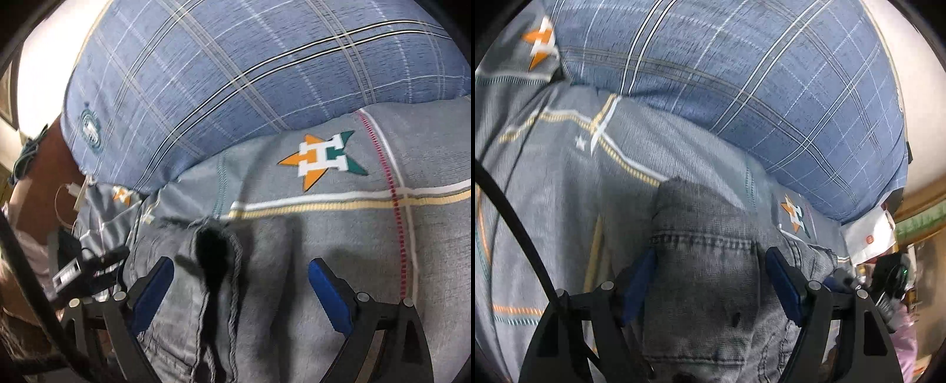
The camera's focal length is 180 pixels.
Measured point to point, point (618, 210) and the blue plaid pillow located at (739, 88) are twenty-two centimetres apart.
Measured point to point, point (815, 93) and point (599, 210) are thirty-five centimetres apart.
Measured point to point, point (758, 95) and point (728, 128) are seven centimetres apart.
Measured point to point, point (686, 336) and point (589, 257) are nine centimetres apart.
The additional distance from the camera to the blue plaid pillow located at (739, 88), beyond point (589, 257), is eleven centimetres.
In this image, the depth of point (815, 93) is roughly twenty-three centimetres.
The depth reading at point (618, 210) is fourteen centimetres.
